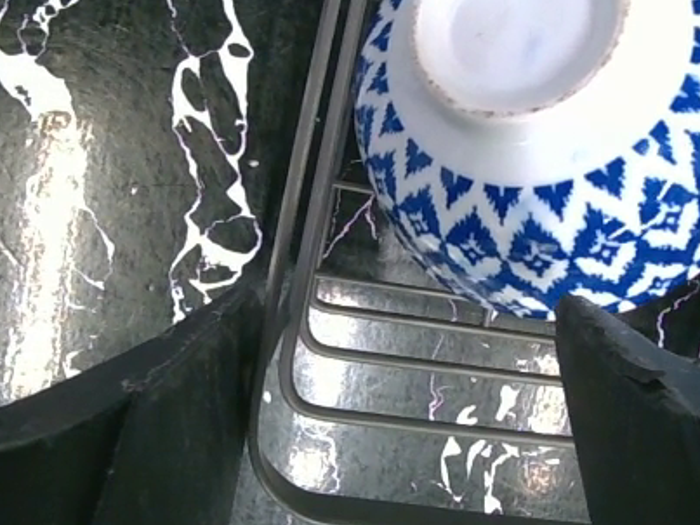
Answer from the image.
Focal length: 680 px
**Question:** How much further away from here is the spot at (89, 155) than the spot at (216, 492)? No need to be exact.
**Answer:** 11 cm

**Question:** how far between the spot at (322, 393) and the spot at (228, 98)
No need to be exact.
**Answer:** 11 cm

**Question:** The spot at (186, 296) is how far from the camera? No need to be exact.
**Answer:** 24 cm

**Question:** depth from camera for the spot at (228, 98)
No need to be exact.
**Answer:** 23 cm

